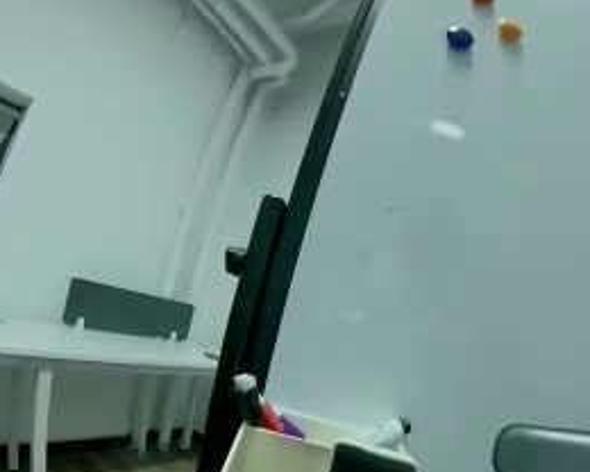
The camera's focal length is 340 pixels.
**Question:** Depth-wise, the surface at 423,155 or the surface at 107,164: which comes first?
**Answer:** The surface at 423,155.

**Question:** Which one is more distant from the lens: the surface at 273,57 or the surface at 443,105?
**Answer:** The surface at 273,57.

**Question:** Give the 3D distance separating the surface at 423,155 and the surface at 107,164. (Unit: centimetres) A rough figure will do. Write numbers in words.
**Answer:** Two hundred two centimetres.

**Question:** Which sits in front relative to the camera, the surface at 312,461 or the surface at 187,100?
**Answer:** The surface at 312,461.

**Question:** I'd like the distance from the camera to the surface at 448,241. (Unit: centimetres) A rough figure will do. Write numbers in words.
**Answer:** Twenty-eight centimetres.

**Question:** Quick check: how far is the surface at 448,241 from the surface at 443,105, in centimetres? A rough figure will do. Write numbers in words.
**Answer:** Fourteen centimetres.

